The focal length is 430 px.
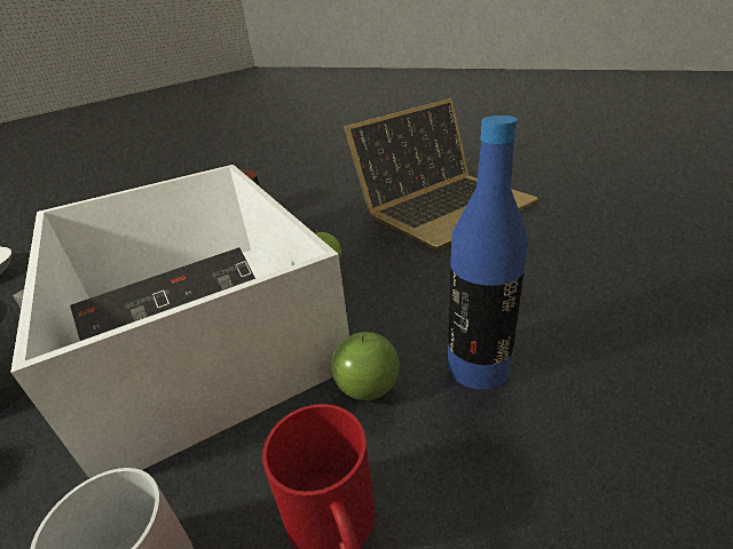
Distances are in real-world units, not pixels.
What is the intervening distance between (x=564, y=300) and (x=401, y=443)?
34.4cm

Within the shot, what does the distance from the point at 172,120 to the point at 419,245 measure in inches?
63.63

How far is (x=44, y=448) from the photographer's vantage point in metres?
0.489

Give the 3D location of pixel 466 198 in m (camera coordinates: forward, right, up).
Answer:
(0.941, 0.219, 0.166)

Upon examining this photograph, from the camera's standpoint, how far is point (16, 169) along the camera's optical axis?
1.463 m

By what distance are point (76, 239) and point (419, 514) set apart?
0.641m

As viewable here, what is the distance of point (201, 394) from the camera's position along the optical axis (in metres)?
0.453

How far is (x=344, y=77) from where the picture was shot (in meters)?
2.595

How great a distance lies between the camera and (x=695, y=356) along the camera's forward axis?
52.7 centimetres

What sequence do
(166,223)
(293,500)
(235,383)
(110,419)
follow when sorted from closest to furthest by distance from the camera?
(293,500), (110,419), (235,383), (166,223)

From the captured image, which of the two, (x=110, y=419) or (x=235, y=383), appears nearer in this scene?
(x=110, y=419)

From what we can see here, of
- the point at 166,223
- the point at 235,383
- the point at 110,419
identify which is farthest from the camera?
the point at 166,223

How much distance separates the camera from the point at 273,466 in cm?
35.9

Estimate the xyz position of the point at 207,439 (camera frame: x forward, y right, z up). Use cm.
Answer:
(48.1, -17.7, -18.5)

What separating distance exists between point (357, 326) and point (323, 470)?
0.234 meters

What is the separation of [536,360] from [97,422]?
0.487 m

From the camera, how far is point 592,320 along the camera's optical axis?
23.46 inches

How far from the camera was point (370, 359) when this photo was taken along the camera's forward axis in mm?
472

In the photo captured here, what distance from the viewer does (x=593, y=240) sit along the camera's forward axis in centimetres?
77.4

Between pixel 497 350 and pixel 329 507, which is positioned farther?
pixel 497 350

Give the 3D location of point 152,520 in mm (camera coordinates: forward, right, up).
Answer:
(317, -157, -181)

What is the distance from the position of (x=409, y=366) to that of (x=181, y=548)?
1.001ft

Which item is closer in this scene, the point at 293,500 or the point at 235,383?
the point at 293,500
